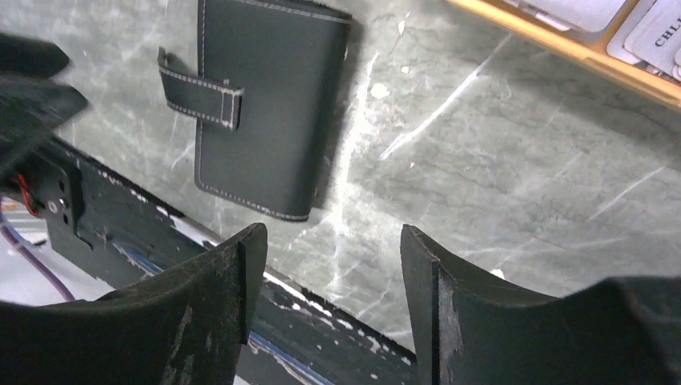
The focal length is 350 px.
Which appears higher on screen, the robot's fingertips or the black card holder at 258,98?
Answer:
In the image, the black card holder at 258,98 appears higher than the robot's fingertips.
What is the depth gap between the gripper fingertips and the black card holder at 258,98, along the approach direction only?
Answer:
Estimated 6.1 centimeters.
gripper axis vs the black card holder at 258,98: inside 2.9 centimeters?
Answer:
no
